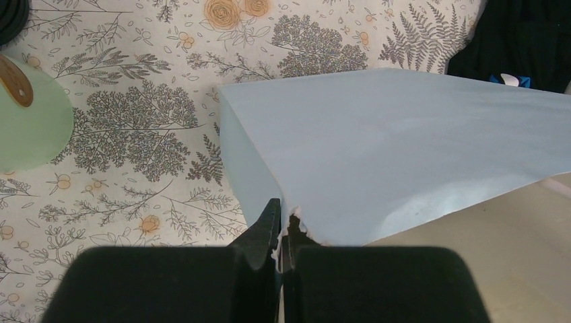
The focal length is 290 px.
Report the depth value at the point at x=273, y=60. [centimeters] Along the camera's viewing axis, the point at x=273, y=60 is 34.3 centimetres out.
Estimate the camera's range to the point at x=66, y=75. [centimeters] The camera sees the point at x=66, y=75 at a depth of 28.5 centimetres.
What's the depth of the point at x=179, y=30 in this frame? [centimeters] Seen from the camera, the point at x=179, y=30 lies at a depth of 31.1 centimetres.
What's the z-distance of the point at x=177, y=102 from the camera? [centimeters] The camera sees the point at x=177, y=102 at a depth of 31.6 centimetres.
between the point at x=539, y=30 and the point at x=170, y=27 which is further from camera Depth comparison of the point at x=539, y=30 and the point at x=170, y=27: the farther is the point at x=539, y=30.
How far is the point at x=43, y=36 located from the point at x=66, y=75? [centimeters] The point at x=43, y=36 and the point at x=66, y=75 sit about 3.9 centimetres from each other.
